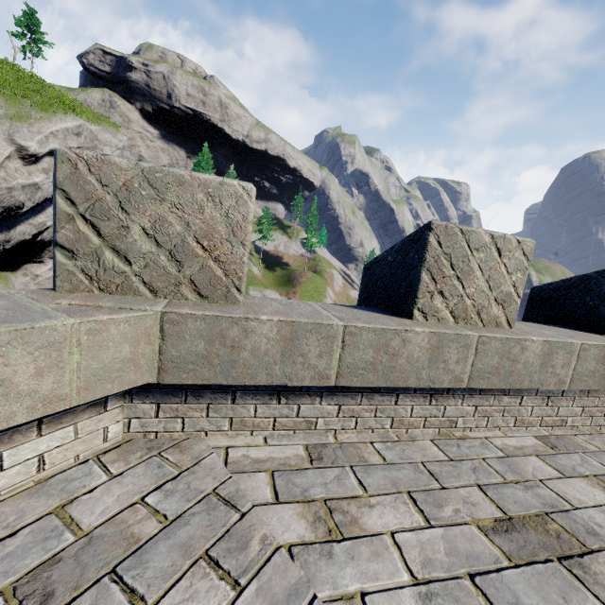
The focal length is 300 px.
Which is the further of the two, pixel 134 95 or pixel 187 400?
pixel 134 95

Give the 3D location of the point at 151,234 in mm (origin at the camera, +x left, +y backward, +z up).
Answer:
(1126, -2260, 505)

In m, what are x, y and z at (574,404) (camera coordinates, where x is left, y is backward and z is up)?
(-3.06, -3.41, -1.14)

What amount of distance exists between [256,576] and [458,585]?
40.7 inches

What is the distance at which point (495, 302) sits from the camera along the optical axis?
3.22 meters

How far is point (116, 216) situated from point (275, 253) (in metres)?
73.1

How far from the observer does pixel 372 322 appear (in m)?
2.61

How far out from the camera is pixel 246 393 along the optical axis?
96.9 inches

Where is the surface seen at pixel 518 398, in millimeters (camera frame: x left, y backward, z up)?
(-2275, -3186, -1010)

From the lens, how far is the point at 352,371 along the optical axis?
99.1 inches

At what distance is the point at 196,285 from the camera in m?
2.41

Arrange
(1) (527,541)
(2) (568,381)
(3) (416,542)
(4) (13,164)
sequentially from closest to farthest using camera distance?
(3) (416,542), (1) (527,541), (2) (568,381), (4) (13,164)

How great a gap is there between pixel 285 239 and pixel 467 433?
78340 mm

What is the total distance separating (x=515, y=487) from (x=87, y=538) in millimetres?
2880

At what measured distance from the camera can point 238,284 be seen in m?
2.49

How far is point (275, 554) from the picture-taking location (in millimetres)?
1588

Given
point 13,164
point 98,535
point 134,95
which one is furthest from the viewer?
point 134,95

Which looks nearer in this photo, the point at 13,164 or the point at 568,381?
the point at 568,381

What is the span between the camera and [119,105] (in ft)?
191

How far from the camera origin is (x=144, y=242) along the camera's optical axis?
226 centimetres

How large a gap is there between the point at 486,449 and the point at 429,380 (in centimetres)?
86

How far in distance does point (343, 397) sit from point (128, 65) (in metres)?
79.9

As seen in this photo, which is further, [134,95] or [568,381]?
[134,95]
